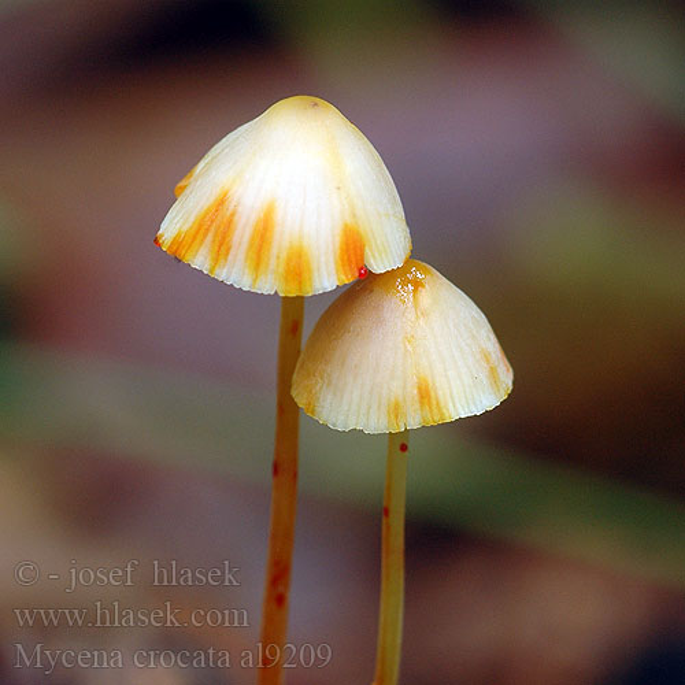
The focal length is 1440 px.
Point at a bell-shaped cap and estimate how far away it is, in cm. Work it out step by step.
Pixel: (289, 206)
Edge pixels: (166, 217), (396, 195)
Span in pixels = √((396 − 166)² + (217 − 195)²) = 231 px
Actual span ≈ 1.5 cm
Depth = focal length × actual span / span in pixels = 1440 × 1.5 / 231 = 9.4 cm
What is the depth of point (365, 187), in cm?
9.4
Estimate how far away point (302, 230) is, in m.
0.09
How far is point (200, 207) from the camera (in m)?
0.10
